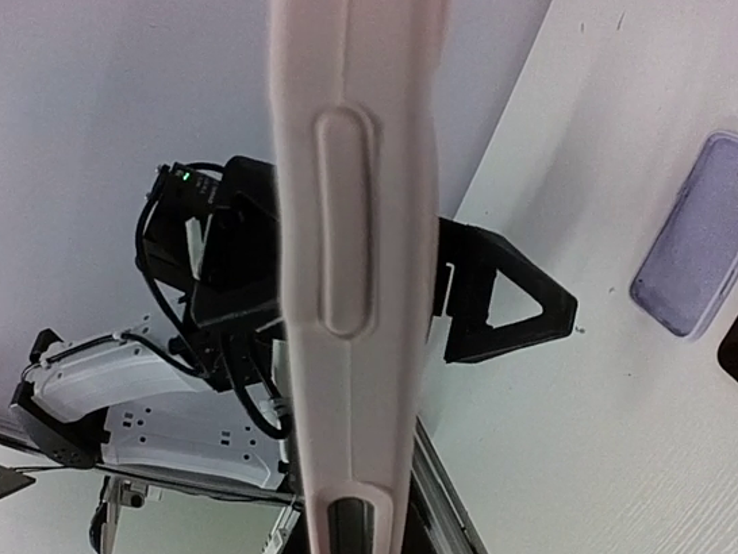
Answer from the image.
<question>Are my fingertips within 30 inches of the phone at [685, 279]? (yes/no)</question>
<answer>yes</answer>
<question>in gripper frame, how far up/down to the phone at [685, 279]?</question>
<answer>down: 1.2 inches</answer>
